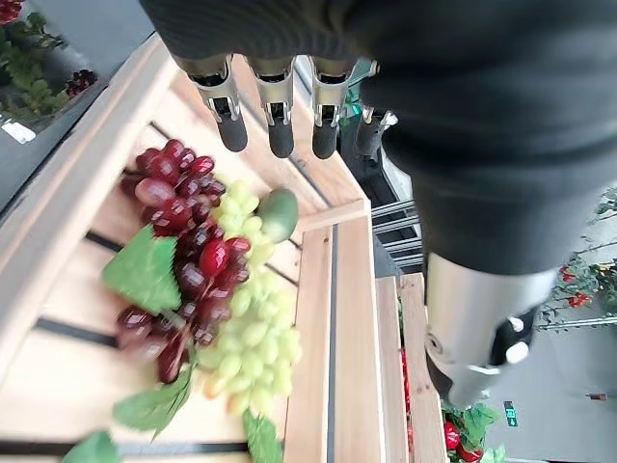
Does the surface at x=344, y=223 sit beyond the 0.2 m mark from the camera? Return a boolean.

true

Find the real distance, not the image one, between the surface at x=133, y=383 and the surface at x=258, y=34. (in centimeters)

25.7

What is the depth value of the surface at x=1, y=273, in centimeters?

14.9

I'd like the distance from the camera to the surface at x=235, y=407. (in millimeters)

289

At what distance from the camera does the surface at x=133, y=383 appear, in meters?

0.233

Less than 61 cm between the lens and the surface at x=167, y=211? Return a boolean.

true

